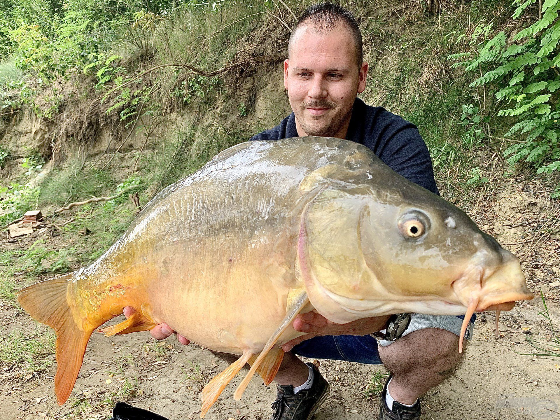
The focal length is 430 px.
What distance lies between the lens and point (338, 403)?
217 centimetres

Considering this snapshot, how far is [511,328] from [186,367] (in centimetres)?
193

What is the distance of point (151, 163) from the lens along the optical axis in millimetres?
5602

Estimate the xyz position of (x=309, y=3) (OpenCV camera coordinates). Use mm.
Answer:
(329, -2339, 4828)

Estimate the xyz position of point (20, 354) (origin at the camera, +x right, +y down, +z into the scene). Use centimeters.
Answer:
(-167, 93, 274)

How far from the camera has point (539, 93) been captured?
345 cm

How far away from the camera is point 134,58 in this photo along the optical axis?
20.6 feet

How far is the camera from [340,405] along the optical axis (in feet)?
7.04

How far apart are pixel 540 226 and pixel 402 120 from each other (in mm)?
1857

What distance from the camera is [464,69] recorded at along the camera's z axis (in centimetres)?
402

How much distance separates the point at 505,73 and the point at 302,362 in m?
2.91

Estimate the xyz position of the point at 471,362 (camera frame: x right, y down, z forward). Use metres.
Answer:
(1.02, 0.81, 2.26)

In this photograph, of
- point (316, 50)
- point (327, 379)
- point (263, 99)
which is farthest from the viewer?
point (263, 99)

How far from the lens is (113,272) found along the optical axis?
4.90 ft

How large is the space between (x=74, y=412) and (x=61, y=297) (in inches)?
36.7

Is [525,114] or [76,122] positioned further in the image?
[76,122]

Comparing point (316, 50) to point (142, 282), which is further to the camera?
point (316, 50)

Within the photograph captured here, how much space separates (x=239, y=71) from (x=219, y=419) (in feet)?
14.0

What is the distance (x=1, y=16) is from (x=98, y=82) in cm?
352

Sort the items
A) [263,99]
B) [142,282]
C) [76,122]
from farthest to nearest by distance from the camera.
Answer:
1. [76,122]
2. [263,99]
3. [142,282]

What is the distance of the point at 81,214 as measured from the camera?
5352 mm

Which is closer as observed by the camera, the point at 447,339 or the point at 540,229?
the point at 447,339

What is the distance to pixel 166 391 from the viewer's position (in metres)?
2.34
